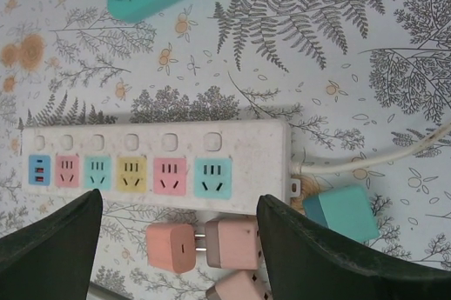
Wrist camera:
Suppose the picture is drawn on a screen starting at its top row. Which shows up first, the pink plug at (x=239, y=299) or the white power strip at (x=201, y=166)?
a) the pink plug b) the white power strip
-> b) the white power strip
Relative to the pink plug at (x=239, y=299), does the gripper go toward or away from it when sliding slightly left in the camera's view?
a) away from b) toward
-> a) away from
If a loop walks image rows from top to bottom, which of the white power strip at (x=201, y=166) or the pink plug at (x=239, y=299) does it hit first?
a) the white power strip b) the pink plug
-> a) the white power strip
